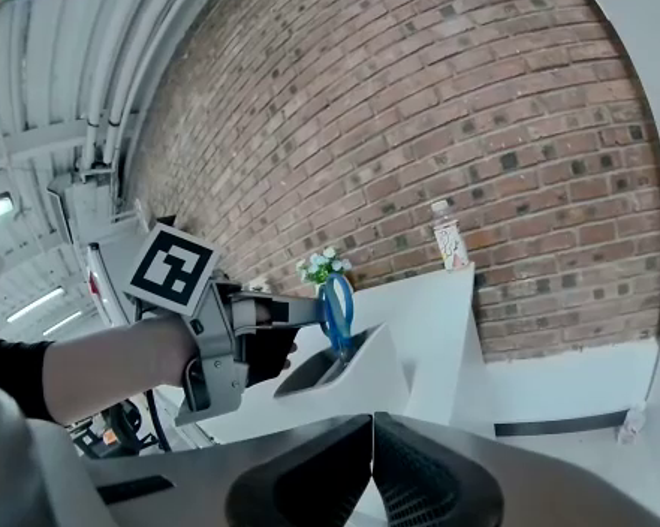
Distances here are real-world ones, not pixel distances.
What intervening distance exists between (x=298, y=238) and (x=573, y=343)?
102.9 cm

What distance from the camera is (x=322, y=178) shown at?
767mm

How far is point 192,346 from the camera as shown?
6.56 inches

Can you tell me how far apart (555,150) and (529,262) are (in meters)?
0.301

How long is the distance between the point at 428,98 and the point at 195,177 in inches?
47.72

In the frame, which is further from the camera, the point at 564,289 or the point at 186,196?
the point at 186,196

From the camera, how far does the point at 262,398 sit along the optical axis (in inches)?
13.39

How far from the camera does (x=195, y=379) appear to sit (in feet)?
0.546

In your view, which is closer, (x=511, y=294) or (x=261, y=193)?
(x=511, y=294)

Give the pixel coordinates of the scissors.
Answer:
(335, 312)

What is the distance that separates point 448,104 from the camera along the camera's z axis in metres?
0.490

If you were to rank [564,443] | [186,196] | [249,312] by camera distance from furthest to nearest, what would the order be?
[186,196] → [564,443] → [249,312]

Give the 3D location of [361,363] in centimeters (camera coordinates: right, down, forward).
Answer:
(2.1, 7.0, 14.9)

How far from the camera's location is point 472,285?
39.2cm

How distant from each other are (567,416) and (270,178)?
4.665 ft

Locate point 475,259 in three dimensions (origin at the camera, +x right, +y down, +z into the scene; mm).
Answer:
(401, -22, 554)

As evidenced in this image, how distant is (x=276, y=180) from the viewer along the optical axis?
0.886 meters

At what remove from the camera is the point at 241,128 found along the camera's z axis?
35.92 inches

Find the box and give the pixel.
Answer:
(341,366)
